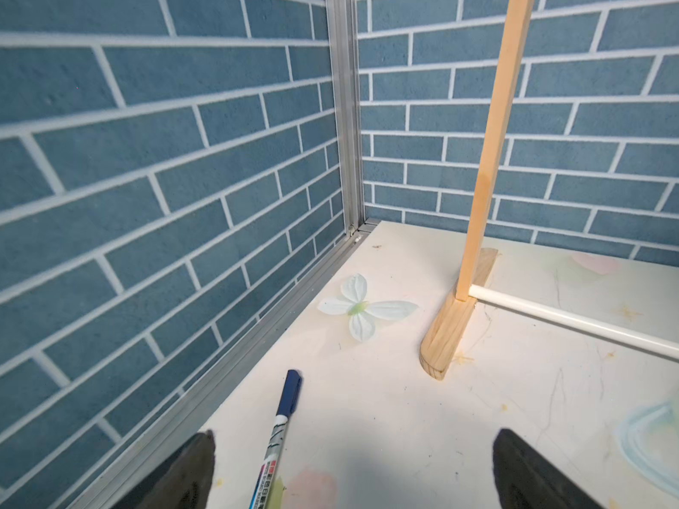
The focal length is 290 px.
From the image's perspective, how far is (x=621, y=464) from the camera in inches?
7.30

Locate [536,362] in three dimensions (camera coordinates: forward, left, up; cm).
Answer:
(25.8, -18.7, -9.6)

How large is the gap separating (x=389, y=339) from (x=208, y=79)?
298 mm

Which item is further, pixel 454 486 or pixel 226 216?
pixel 226 216

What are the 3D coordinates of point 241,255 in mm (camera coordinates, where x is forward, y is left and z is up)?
(358, 119, -2)

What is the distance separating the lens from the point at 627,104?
1.092 ft

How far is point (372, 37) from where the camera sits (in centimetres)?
43.8

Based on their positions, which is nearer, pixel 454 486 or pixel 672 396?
pixel 454 486

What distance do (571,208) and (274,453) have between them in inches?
18.76

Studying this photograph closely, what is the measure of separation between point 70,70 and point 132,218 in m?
0.097

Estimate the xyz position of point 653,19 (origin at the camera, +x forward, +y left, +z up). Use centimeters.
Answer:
(29.8, -32.5, 22.7)

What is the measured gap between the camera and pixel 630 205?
0.369 m

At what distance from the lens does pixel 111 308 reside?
24.8 centimetres

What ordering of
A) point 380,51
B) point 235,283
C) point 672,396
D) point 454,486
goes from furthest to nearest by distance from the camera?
point 380,51
point 235,283
point 672,396
point 454,486

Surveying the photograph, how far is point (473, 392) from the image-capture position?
241mm

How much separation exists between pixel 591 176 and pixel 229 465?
0.517 meters

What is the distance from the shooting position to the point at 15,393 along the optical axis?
20.6 centimetres

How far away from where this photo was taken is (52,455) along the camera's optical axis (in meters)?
0.230

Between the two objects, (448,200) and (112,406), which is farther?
(448,200)

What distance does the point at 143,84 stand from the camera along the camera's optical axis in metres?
0.245

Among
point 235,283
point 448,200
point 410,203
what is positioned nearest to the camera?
point 235,283

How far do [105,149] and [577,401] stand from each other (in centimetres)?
42.0

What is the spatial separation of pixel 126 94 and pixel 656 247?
2.032 feet
